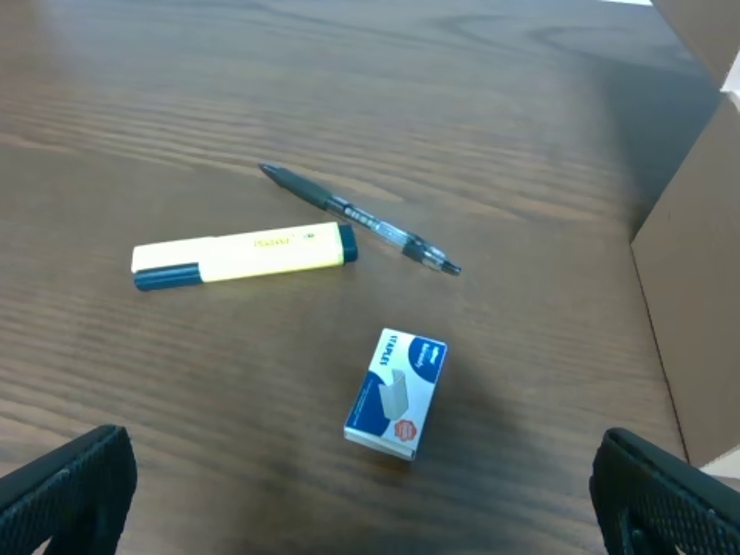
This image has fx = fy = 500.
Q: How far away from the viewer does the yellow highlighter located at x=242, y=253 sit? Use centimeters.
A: 26.2
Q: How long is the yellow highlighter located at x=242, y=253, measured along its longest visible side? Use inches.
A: 4.5
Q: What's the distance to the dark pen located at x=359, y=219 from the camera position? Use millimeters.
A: 293
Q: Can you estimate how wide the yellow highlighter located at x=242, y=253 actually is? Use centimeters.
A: 2.3
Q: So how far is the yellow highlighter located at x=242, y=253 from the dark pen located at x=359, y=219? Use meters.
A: 0.072
